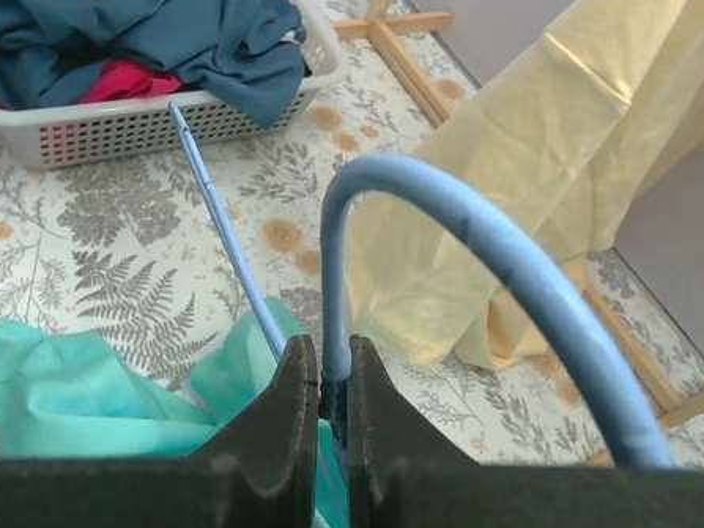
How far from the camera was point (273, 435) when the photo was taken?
8.6cm

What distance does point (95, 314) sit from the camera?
508 mm

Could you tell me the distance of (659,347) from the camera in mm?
677

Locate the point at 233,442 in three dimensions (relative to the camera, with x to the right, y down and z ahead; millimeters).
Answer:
(-16, 24, 83)

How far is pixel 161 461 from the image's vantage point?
35 millimetres

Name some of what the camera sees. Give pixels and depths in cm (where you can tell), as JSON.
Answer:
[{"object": "thin blue wire hanger", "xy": [468, 226]}, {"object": "basket", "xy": [137, 126], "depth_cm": 55.2}]

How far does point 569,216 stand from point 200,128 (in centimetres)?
36.9

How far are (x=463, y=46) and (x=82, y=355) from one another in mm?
676

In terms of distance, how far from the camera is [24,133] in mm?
497

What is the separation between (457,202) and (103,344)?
452mm

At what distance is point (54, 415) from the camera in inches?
14.71

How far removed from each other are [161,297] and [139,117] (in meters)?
0.157

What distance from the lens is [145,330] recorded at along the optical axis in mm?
513

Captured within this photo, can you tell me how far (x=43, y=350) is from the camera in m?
0.425

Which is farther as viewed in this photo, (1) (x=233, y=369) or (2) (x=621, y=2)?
(1) (x=233, y=369)

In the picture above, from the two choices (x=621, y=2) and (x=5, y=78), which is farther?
(x=5, y=78)

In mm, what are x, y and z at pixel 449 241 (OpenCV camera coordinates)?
(53, -12, 336)

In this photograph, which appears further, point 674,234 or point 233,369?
point 674,234
